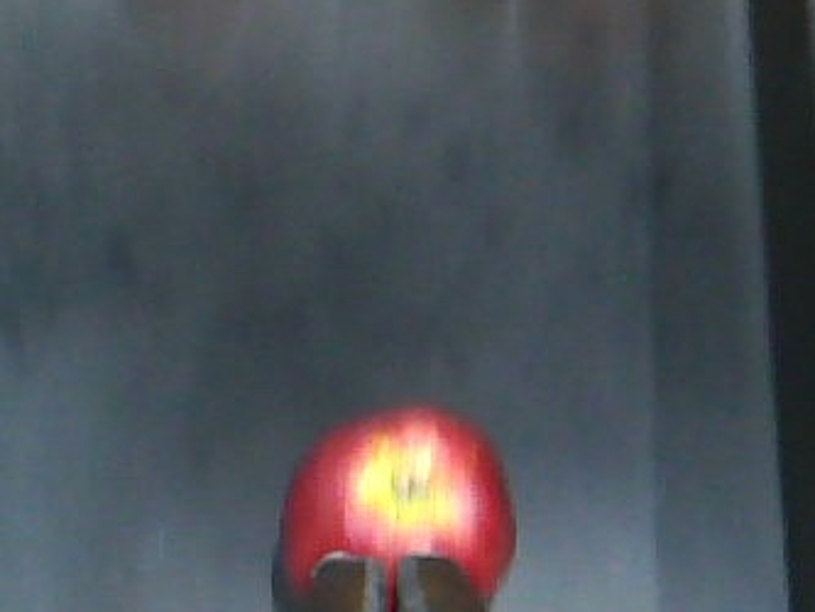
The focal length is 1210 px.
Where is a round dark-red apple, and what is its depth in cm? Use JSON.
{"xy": [397, 481], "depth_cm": 35.9}
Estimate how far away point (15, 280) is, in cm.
47.3
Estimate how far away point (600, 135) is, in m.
0.513
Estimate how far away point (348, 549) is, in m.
0.357
